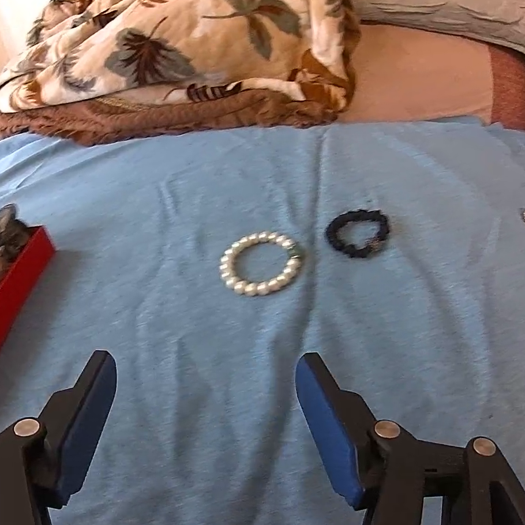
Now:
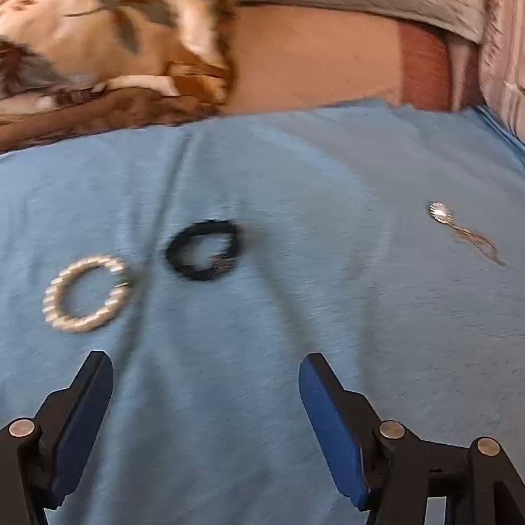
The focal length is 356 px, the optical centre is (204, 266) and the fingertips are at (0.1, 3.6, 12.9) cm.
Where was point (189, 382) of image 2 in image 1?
[360, 335]
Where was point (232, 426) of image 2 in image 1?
[399, 367]
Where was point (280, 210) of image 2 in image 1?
[411, 206]
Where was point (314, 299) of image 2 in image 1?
[448, 276]
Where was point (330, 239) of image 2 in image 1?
[453, 232]
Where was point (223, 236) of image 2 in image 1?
[373, 224]
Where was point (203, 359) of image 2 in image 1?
[370, 318]
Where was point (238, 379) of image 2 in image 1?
[399, 333]
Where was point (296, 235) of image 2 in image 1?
[427, 227]
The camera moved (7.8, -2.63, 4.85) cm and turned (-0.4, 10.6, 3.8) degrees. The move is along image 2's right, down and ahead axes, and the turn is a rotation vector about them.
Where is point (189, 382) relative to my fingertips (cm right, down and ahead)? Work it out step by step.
In image 1: (360, 335)
Lens distortion: too large to triangulate
Estimated depth ≈ 19.7 cm
Right of the camera ≈ -0.9 cm
Down from the camera ≈ 6.6 cm
From the fingertips = (right, down, depth) − fingertips = (-0.9, 6.6, 19.7) − (0.1, 3.6, 12.9) = (-1.0, 3.0, 6.8) cm
Between the fingers? no
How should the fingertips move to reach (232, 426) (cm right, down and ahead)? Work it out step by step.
In image 1: (399, 367)
Lens distortion: too large to triangulate
Estimated depth ≈ 17.4 cm
Right of the camera ≈ 1.4 cm
Down from the camera ≈ 8.4 cm
From the fingertips = (right, down, depth) − fingertips = (1.4, 8.4, 17.4) − (0.1, 3.6, 12.9) = (1.3, 4.8, 4.5) cm
Between the fingers? no
